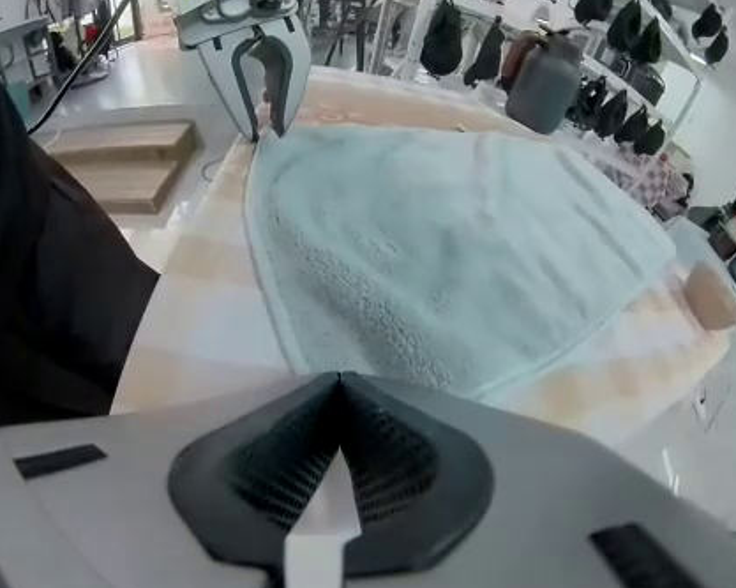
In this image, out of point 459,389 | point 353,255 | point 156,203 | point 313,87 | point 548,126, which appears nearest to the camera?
point 459,389

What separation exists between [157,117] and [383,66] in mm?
1408

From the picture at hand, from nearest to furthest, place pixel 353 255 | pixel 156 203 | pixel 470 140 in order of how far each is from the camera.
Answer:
pixel 353 255
pixel 470 140
pixel 156 203

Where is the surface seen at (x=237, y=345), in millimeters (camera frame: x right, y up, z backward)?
(-62, -26, -120)

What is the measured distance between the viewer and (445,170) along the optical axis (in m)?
0.246

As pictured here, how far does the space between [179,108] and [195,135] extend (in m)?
0.193

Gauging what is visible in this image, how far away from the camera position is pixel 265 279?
0.142 meters

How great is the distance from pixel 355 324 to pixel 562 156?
492 millimetres

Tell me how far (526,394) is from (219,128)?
182.3 centimetres

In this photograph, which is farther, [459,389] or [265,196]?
[265,196]

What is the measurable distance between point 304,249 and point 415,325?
3.12 inches

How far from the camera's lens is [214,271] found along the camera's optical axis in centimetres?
13.8

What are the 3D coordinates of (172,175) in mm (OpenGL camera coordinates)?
(-1034, 589, -1079)

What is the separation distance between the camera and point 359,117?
30.3cm

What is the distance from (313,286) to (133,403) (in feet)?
0.382

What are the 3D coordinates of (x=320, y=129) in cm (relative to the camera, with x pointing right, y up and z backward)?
(-4.9, 17.4, -24.4)

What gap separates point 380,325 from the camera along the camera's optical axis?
0.465ft

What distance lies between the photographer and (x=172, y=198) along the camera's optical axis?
3.591ft

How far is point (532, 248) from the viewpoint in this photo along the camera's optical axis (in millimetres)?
208

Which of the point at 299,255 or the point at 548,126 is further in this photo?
the point at 548,126

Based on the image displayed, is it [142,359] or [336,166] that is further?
[336,166]

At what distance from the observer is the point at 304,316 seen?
0.138m

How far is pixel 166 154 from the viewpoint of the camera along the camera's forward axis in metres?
1.058
